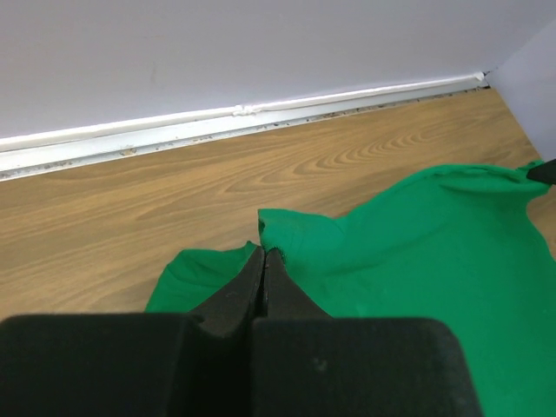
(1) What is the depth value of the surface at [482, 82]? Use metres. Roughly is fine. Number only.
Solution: 0.68
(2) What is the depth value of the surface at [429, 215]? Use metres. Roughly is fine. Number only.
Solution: 0.45
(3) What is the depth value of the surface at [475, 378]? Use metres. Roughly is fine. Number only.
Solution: 0.40
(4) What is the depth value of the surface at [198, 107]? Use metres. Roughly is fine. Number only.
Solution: 0.41
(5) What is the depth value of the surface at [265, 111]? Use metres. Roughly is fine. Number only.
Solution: 0.47
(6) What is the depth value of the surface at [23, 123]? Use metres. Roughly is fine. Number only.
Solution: 0.32
